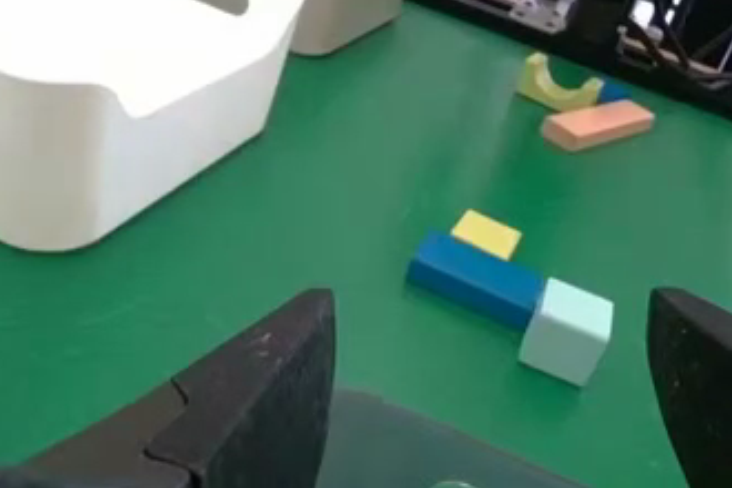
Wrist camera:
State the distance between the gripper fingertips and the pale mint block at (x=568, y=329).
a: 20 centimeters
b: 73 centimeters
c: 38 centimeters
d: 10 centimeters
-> a
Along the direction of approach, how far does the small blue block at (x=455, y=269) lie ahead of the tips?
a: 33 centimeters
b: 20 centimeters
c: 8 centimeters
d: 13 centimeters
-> b
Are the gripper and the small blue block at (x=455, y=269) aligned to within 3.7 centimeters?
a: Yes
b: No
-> b
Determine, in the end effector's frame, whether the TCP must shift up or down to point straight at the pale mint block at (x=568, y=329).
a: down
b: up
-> a
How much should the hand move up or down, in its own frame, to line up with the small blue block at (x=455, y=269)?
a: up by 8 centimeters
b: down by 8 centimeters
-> b
